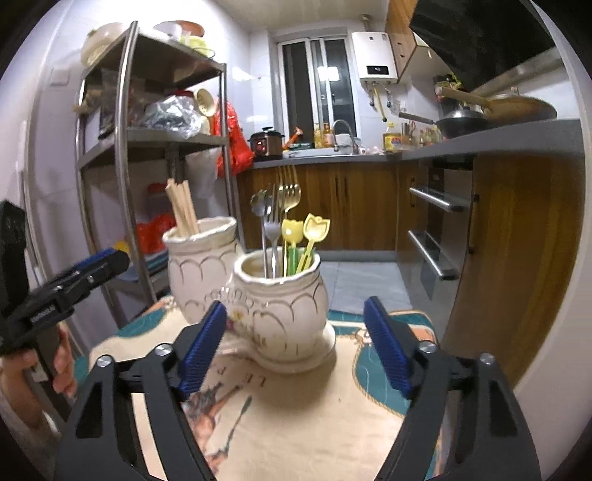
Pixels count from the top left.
(1) Report the depth value at the cutlery pot at [281, 311].
Solution: 18.2 centimetres or so.
(2) The printed cloth at [296, 414] or the steel shelf rack at [126, 148], farther from camera?
Solution: Probably the steel shelf rack.
(3) Give the depth of point [351, 247] relative to the camera.
Solution: Approximately 167.4 centimetres.
(4) Of the two, point [114, 246] and point [415, 127], which is closest to the camera?
Solution: Point [114, 246] is nearer the lens.
